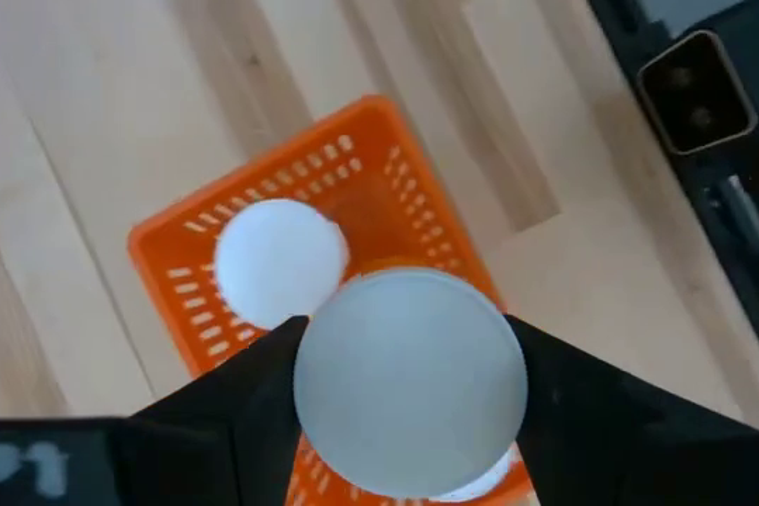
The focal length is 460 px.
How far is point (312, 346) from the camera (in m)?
0.09
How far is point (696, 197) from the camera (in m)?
0.21
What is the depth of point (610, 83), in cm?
21.1
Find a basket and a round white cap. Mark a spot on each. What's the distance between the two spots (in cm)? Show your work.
Basket: pixel (350, 167), depth: about 20.4 cm
Round white cap: pixel (409, 385), depth: about 8.7 cm
Gap across the image: about 6.6 cm
Depth gap = 20.4 - 8.7 = 11.7 cm
Total distance = sqrt(gap across the image^2 + depth gap^2) = sqrt(6.6^2 + 11.7^2) = 13.4 cm
